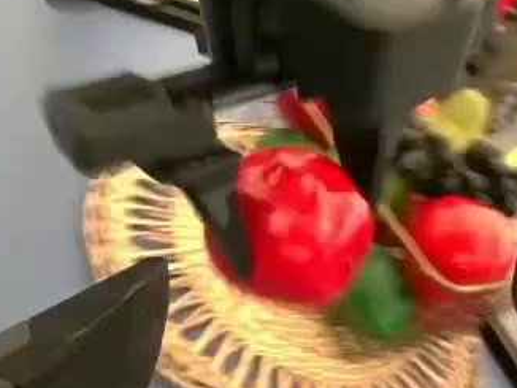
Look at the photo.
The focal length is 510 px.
> how far is the red fruit at column 308, row 214 in front of gripper along the direction its pointing
In millimeters, please.
99 millimetres
